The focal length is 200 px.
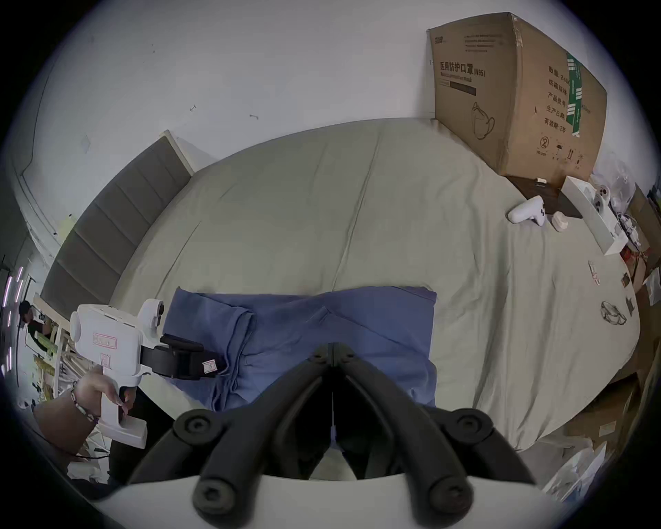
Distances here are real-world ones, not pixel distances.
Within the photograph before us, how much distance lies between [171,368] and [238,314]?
138mm

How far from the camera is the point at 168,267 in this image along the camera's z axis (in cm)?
43.7

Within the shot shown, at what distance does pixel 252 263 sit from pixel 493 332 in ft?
1.36

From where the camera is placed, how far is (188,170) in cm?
98.6

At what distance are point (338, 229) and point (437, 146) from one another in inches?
19.03

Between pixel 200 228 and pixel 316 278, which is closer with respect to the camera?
pixel 316 278

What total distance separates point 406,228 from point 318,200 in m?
0.20

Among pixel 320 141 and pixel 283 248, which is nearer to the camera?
pixel 283 248

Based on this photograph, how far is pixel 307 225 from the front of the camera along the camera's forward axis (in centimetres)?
38.3

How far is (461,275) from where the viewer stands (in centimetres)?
25.3

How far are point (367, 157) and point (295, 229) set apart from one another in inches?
12.92

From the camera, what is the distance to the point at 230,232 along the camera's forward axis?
43.8 cm

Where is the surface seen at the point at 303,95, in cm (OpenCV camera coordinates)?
(-12.9, -82.2, 70.9)

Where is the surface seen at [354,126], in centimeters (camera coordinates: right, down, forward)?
(11.0, -62.2, 73.2)

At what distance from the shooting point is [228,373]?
22.2 cm

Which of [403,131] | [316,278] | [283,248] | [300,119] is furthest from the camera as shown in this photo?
[300,119]

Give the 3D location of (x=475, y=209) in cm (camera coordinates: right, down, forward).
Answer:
(29.8, -11.3, 31.8)

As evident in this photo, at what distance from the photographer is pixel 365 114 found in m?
0.78

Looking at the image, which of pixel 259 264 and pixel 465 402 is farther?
pixel 259 264

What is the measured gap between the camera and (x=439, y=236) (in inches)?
11.89

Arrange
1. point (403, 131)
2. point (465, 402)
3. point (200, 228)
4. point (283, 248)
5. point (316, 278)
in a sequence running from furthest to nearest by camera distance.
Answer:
point (403, 131)
point (200, 228)
point (283, 248)
point (316, 278)
point (465, 402)

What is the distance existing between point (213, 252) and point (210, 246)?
0.108ft

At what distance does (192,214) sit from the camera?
0.59m
